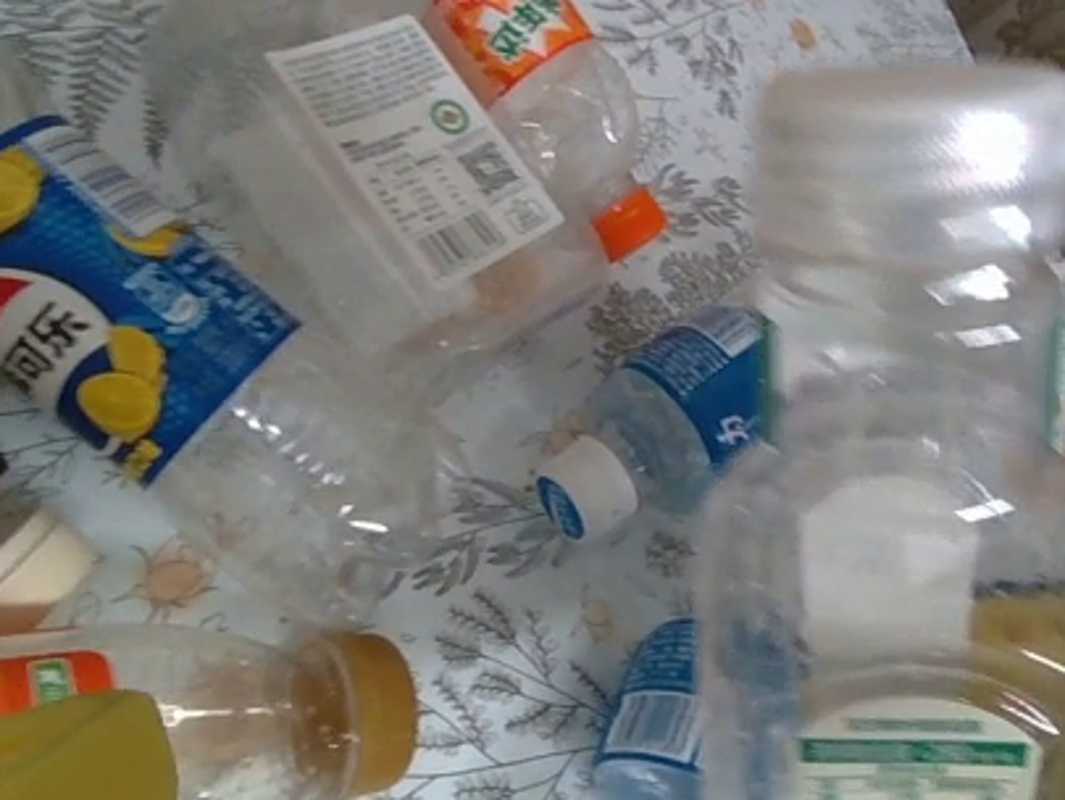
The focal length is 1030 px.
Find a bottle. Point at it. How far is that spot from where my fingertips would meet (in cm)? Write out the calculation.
Where the fingertips would meet: at (678, 734), depth ≈ 9.4 cm
Bottle: at (290, 461), depth ≈ 24.5 cm
Ahead = object depth - fingertip depth = 24.5 - 9.4 = 15.1 cm
Right of the fingertips ≈ -9.0 cm
Down from the fingertips ≈ -1.0 cm
Total distance = sqrt(ahead^2 + right^2 + down^2) = sqrt(15.1^2 + (-9.0)^2 + (-1.0)^2) = 17.6 cm
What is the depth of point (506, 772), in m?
0.305
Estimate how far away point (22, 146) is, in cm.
23.1
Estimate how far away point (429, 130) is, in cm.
31.8
